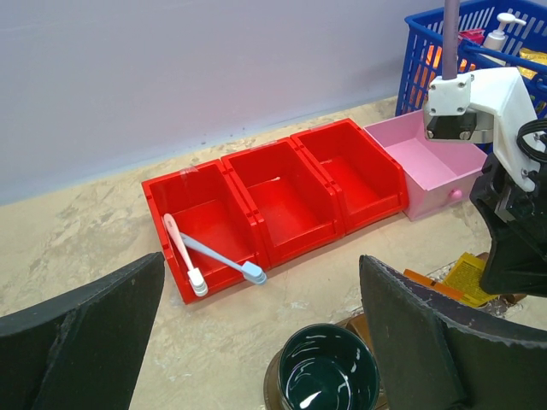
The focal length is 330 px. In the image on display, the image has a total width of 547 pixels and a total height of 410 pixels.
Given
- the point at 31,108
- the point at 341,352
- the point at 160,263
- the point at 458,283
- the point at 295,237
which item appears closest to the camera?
the point at 160,263

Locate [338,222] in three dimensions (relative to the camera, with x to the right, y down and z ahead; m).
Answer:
(0.085, 0.021, 0.476)

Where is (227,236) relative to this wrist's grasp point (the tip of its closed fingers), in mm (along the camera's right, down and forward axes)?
(-70, 19, 359)

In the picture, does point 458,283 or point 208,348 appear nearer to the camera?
point 458,283

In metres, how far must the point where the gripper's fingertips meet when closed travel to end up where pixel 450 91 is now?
0.139

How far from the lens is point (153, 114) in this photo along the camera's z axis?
0.587m

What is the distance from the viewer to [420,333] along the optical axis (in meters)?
0.085

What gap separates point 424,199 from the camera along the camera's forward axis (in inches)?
19.61

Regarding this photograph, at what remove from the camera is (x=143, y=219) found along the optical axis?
531mm

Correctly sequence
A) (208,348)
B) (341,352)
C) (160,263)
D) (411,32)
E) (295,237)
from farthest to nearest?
(411,32)
(295,237)
(208,348)
(341,352)
(160,263)

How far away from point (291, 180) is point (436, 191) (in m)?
0.230

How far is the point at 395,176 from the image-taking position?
1.690ft

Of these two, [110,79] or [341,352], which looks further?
[110,79]

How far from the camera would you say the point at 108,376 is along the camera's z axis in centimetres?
9.8

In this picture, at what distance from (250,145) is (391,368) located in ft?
1.910

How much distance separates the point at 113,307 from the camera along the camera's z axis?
0.100 meters

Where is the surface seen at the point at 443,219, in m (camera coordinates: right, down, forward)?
(0.269, 0.019, 0.543)

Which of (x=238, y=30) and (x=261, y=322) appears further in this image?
(x=238, y=30)

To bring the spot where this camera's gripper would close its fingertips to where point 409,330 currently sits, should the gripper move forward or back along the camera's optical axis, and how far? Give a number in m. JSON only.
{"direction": "back", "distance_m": 0.056}

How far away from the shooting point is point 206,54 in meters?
0.556

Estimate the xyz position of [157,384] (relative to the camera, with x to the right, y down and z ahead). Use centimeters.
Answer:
(-13.9, 20.4, 37.9)

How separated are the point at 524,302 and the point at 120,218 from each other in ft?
1.995

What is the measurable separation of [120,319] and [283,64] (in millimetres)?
615

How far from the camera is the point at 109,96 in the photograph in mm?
535

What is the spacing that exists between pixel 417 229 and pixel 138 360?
49.2 cm

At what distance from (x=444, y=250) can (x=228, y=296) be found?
1.079ft

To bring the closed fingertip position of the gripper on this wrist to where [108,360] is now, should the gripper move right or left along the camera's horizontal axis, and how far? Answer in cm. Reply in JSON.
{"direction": "left", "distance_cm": 4.2}
